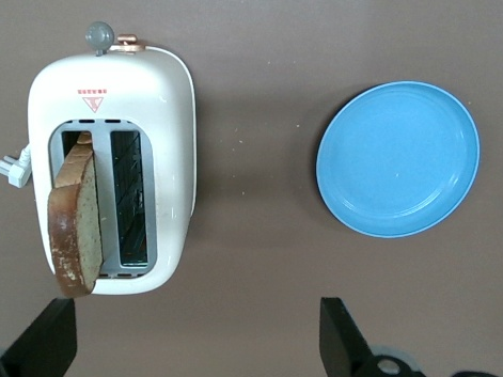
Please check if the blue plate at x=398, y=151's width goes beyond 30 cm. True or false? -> False
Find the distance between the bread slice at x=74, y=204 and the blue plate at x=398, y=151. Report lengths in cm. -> 39.4
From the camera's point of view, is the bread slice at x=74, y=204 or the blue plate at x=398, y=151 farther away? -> blue plate
